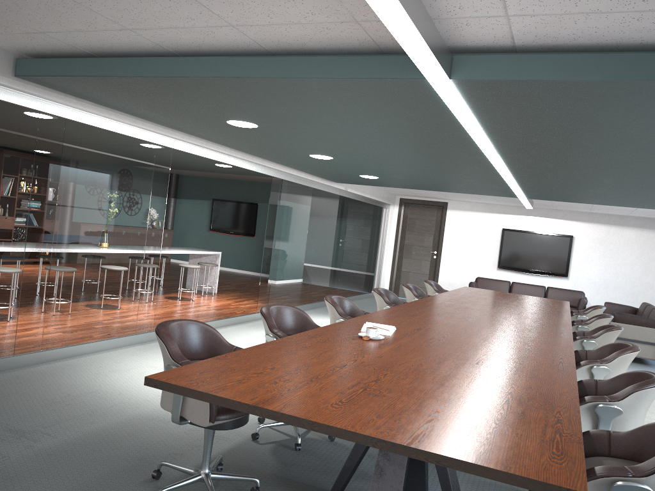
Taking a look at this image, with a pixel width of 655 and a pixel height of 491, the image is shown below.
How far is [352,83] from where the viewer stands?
2901 millimetres

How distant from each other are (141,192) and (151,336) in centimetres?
141

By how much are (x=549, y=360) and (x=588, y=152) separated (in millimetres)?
1678

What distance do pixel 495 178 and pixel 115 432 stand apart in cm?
447

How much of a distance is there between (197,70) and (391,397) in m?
2.14

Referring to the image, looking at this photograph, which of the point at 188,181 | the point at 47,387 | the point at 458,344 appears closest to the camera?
the point at 458,344

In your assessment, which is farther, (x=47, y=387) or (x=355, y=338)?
(x=47, y=387)

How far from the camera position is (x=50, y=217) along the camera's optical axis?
4280 millimetres

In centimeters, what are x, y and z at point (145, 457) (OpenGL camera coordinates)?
(-94, -109, -292)

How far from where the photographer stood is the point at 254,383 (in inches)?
78.3

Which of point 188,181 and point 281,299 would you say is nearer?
point 281,299

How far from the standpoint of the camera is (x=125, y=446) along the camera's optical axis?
9.91 ft

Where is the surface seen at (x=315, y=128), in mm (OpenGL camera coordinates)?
(-91, 895, -4349)

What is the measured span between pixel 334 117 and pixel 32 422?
2.60 metres

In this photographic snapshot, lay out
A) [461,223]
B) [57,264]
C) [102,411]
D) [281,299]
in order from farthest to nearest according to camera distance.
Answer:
[461,223] > [281,299] > [57,264] > [102,411]

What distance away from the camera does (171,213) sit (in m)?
14.3

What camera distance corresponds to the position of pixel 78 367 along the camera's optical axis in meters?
4.36

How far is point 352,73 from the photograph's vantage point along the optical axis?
9.23 ft

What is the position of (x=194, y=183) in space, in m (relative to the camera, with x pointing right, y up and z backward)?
(-3.36, 1.55, -14.28)

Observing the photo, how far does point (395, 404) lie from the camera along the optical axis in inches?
76.5

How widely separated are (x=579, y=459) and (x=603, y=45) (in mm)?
1731

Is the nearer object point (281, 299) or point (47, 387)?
point (47, 387)

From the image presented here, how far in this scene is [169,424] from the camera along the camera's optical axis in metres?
3.40
